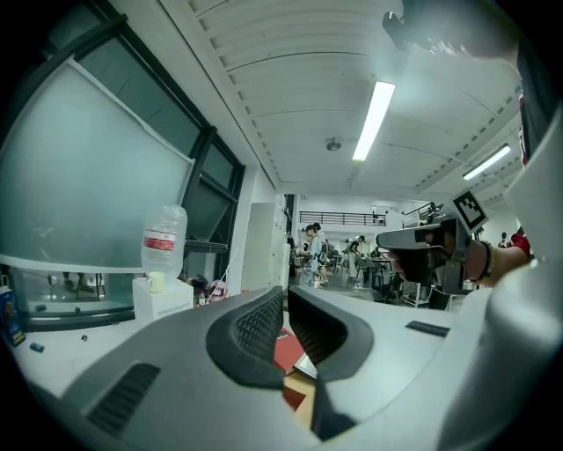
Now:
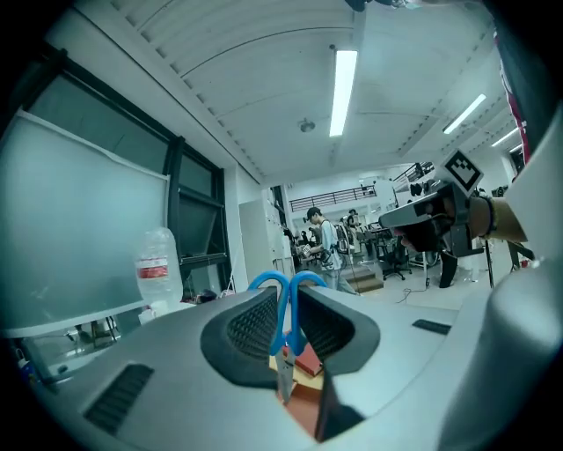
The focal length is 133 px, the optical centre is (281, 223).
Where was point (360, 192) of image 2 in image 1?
[370, 219]
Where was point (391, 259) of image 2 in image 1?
[384, 291]
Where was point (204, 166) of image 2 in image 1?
[228, 159]
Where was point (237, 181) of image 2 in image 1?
[256, 180]
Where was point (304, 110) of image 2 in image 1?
[334, 129]
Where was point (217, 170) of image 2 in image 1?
[239, 166]
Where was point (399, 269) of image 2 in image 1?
[391, 302]
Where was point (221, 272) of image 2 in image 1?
[218, 262]
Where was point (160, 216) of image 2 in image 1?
[176, 195]
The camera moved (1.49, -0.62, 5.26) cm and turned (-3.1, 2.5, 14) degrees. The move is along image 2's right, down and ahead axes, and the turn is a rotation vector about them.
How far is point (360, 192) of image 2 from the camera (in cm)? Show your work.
In image 1: (370, 219)
Lens distortion: too large to triangulate
Estimated depth ≈ 446.9 cm
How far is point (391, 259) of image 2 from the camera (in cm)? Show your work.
In image 1: (384, 291)
Lens distortion: too large to triangulate
Estimated depth ≈ 215.5 cm
